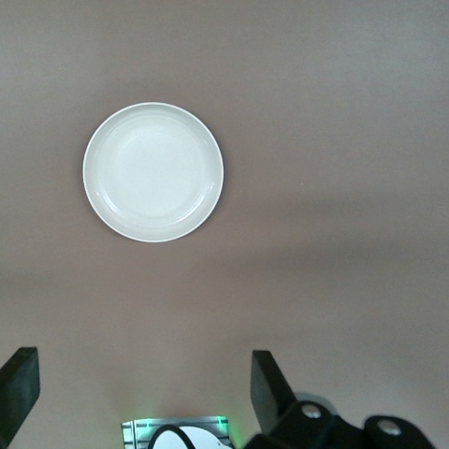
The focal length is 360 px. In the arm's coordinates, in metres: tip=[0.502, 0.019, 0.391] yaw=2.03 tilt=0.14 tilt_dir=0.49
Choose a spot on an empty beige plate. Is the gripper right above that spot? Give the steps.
Empty beige plate: at (153, 222)
Going straight down, the gripper lands at: (161, 199)
Offset right in the picture ≈ -0.011 m
Offset up in the picture ≈ -0.034 m
Picture right, in the arm's axes = (cos(yaw), sin(yaw)) = (cos(2.03), sin(2.03)) = (-0.443, 0.896)
Picture up, in the arm's axes = (-sin(yaw), cos(yaw)) = (-0.896, -0.443)
Move = offset right × picture right + offset up × picture up = -0.011 × (-0.443, 0.896) + (-0.034) × (-0.896, -0.443) = (0.035, 0.005) m
Target = tip + move = (0.502, 0.019) + (0.035, 0.005) = (0.537, 0.024) m
Length of the move = √(0.035² + 0.005²) = 0.035 m
Lined up (within 0.02 m)? 0.035 ≥ 0.02, so no
